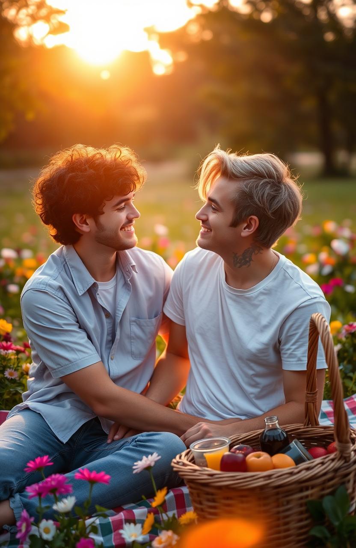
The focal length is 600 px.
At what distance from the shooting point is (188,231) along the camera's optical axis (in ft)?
40.6

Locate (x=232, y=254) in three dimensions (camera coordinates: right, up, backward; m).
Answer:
(0.28, 0.10, -3.12)

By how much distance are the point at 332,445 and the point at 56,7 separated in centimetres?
510

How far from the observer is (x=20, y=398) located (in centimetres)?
372

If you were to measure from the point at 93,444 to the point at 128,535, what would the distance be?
34.5 inches

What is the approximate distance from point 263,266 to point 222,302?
294mm

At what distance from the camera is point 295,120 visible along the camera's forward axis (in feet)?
97.2

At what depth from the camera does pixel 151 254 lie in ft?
11.6

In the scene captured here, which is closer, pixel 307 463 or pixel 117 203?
pixel 307 463

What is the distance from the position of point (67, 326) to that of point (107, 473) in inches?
28.5

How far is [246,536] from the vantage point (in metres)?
2.21

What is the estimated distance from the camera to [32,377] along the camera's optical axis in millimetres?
3254

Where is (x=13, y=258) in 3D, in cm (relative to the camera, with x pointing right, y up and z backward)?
(-179, 16, -651)

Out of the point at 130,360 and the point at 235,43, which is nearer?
the point at 130,360

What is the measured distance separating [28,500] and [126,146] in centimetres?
196

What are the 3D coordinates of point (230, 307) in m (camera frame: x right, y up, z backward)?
(0.28, -0.17, -3.16)

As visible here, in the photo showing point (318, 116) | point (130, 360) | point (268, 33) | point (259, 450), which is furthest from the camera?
point (318, 116)

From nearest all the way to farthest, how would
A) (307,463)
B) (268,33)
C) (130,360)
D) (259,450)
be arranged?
1. (307,463)
2. (259,450)
3. (130,360)
4. (268,33)

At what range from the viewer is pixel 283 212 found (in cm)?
307

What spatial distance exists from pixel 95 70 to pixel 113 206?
471 cm

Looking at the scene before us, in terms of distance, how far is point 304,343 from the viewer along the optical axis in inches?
114

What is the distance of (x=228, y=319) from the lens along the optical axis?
10.4ft

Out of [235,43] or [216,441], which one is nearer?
[216,441]
